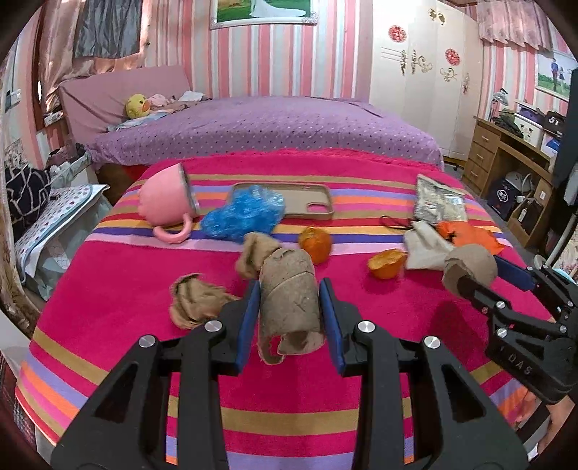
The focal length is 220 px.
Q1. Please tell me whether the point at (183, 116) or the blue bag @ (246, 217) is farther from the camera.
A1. Farther: the point at (183, 116)

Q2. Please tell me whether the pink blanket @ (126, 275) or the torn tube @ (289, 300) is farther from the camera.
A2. Farther: the pink blanket

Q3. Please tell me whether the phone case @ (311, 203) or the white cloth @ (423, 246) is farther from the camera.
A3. Farther: the phone case

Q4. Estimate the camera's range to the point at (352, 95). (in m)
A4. Approximately 2.436 m.

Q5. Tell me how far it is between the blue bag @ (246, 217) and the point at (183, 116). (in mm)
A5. About 1482 mm, straight-line.

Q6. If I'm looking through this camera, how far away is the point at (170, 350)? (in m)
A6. Maybe 0.064 m.

